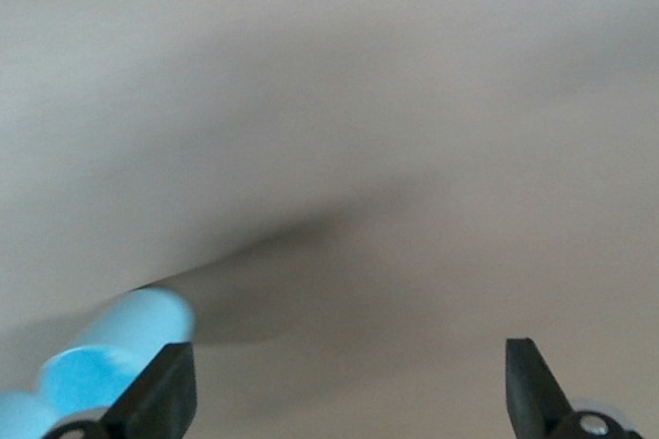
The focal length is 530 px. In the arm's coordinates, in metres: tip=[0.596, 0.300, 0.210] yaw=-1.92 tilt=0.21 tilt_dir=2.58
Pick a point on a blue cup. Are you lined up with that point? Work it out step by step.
Blue cup: at (86, 376)
Where the gripper would land: (382, 142)
Error right in the image: about -0.194 m
Error up in the image: about -0.138 m
Image right, in the arm's axes = (cos(yaw), sin(yaw)) = (cos(-1.92), sin(-1.92)) = (-0.342, -0.940)
Image up, in the arm's axes = (-sin(yaw), cos(yaw)) = (0.940, -0.342)
Move = error right * image right + error up * image up = -0.194 * (-0.342, -0.940) + (-0.138) * (0.940, -0.342) = (-0.063, 0.230) m
Goal = tip + move = (0.596, 0.300) + (-0.063, 0.230) = (0.533, 0.530) m
Distance to move = sqrt((-0.063)^2 + 0.230^2) = 0.238 m
Lined up (within 0.02 m)? 0.238 >= 0.02, so no
